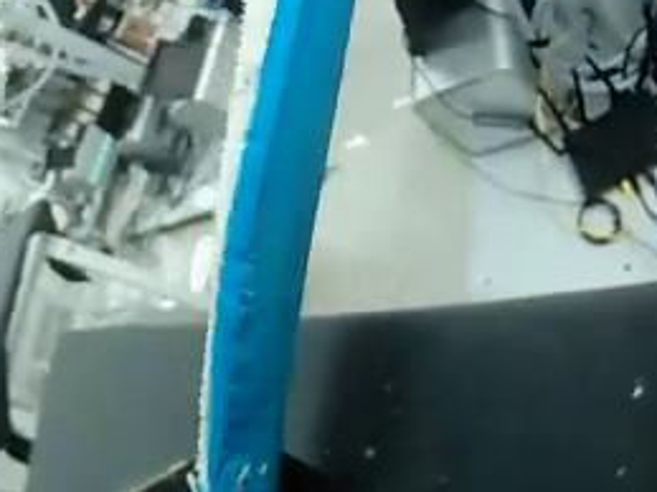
1. How much distance separates the camera from pixel x=369, y=105 in cm? Roughly is fine.
159 centimetres
2. Does the camera see pixel x=460, y=328 at a greater distance than pixel x=166, y=369? Write 1 for yes and 0 for no.
0
3. Which of pixel x=148, y=204 and pixel x=577, y=107 is at the greater distance from the camera?
pixel x=148, y=204
4. Tell me which of pixel x=452, y=447 and pixel x=564, y=209 sits nearer to the lens.
pixel x=452, y=447
5. Please compute the straight-line distance between pixel x=564, y=209 and pixel x=460, y=328. I need it in cm. Roughly is fine.
78 centimetres
6. Estimate the distance that separates pixel x=369, y=105 and pixel x=577, y=107. I need it in cm. Roughly is fine.
79 centimetres
